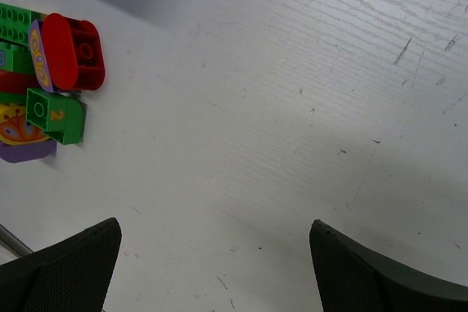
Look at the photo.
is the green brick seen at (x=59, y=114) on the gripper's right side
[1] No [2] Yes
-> 1
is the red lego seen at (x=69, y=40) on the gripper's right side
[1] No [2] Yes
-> 1
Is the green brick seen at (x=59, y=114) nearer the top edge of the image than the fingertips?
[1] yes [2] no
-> 1
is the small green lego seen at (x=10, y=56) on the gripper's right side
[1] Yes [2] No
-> 2
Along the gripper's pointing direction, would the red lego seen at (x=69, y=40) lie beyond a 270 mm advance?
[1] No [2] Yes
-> 1
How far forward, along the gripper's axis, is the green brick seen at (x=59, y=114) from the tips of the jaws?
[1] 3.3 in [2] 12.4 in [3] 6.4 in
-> 3
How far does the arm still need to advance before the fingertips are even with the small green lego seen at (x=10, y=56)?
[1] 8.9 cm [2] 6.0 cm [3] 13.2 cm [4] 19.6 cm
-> 4
